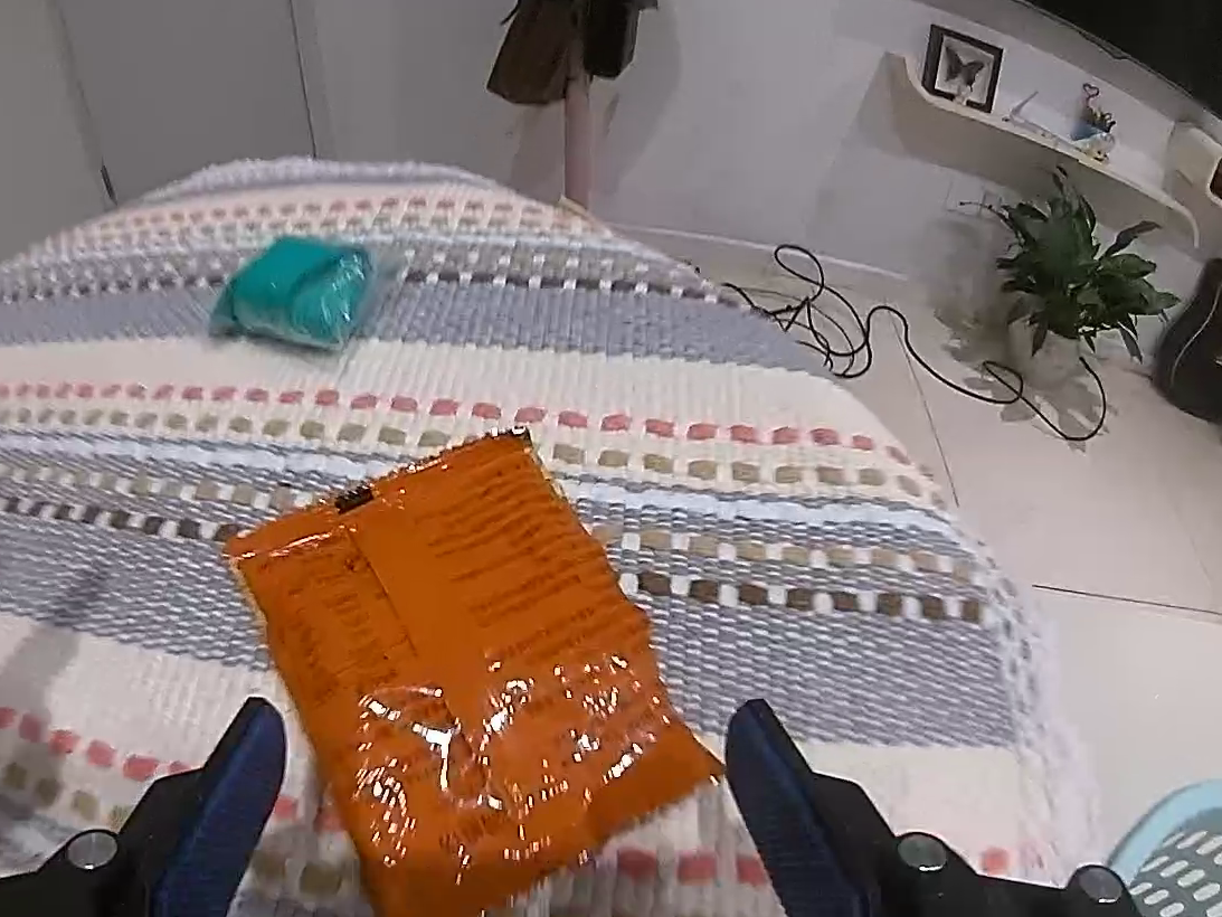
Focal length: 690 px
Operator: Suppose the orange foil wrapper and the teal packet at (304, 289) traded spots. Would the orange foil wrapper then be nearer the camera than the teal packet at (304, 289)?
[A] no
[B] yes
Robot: A
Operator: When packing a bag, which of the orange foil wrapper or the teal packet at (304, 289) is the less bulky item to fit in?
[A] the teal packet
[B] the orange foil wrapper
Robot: A
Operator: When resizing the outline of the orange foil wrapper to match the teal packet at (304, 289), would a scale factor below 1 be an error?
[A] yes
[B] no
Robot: B
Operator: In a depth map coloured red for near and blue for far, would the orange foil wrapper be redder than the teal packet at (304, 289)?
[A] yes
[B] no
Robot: A
